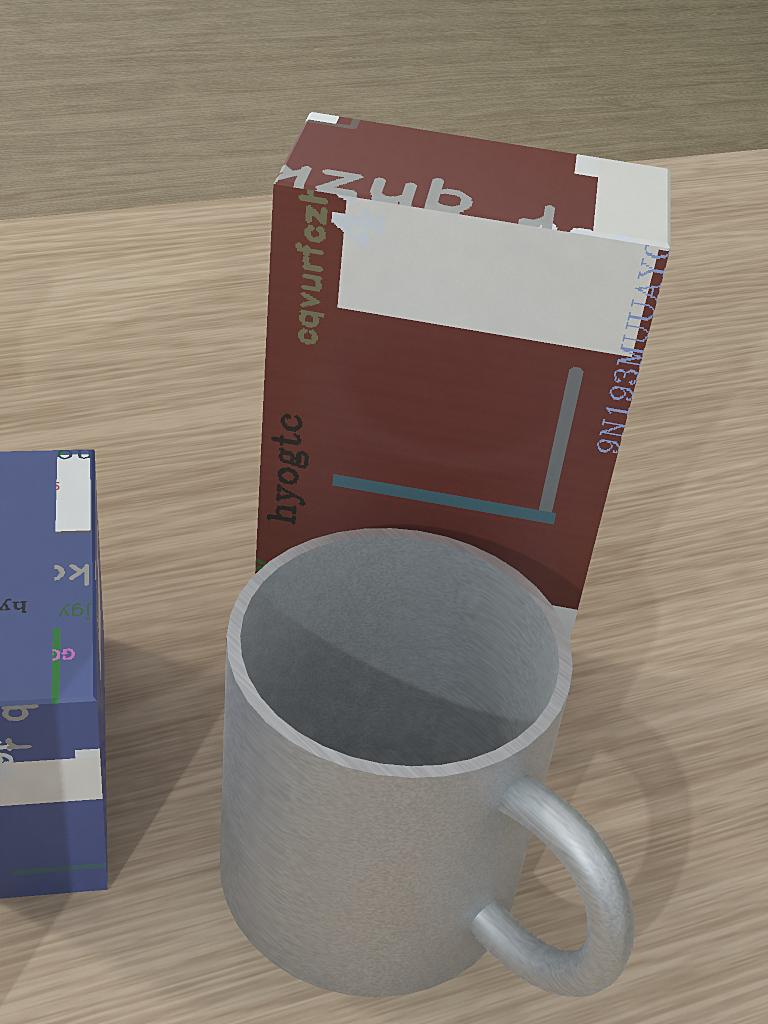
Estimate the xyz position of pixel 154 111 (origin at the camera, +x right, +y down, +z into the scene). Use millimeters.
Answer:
(-390, -681, 2328)

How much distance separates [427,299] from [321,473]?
59 mm

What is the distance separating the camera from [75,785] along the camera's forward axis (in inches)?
12.53

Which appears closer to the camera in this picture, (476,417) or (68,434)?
(476,417)

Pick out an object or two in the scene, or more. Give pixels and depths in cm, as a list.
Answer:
- box (454, 341): 31.9 cm

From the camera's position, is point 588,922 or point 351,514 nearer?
point 588,922

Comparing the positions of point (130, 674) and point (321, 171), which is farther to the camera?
point (130, 674)

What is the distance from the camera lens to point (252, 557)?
448mm

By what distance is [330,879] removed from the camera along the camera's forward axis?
0.304m

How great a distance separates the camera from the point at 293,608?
1.109ft

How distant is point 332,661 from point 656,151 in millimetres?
2199

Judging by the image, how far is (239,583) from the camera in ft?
1.437

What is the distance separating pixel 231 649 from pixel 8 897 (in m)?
0.098

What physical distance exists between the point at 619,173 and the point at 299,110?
7.107 feet

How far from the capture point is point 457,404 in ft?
1.084

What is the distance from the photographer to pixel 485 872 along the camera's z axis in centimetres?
31.2

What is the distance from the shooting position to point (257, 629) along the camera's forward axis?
1.071 feet

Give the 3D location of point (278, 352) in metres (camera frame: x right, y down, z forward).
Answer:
(-0.025, -0.038, 0.329)
